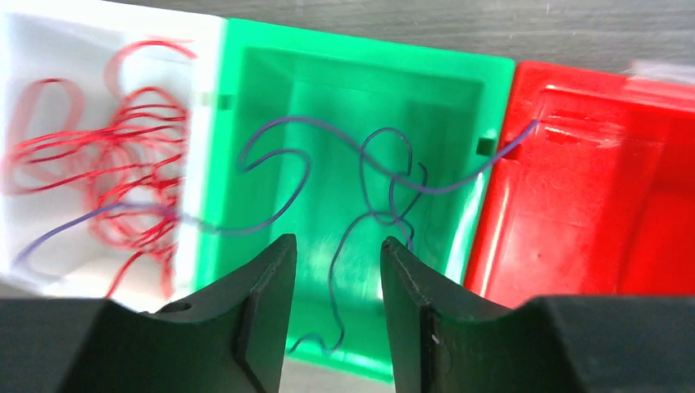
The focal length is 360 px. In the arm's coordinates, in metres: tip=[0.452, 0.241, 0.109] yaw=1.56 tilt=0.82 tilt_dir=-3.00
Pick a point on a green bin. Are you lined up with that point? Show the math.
Green bin: at (392, 74)
Where the gripper would land, going straight down: (357, 219)
Gap right in the picture ≈ 0.022 m
Gap up in the picture ≈ 0.073 m
Picture right, in the arm's axes = (cos(yaw), sin(yaw)) = (cos(1.56), sin(1.56)) = (0.011, 1.000)
Picture up, in the arm's axes = (-sin(yaw), cos(yaw)) = (-1.000, 0.011)
Move = gap right × picture right + gap up × picture up = 0.022 × (0.011, 1.000) + 0.073 × (-1.000, 0.011) = (-0.073, 0.023) m
New position = tip + move = (0.452, 0.241) + (-0.073, 0.023) = (0.379, 0.264) m
Distance to move = √((-0.073)² + 0.023²) = 0.077 m
Lined up (within 0.02 m)? 0.077 ≥ 0.02, so no
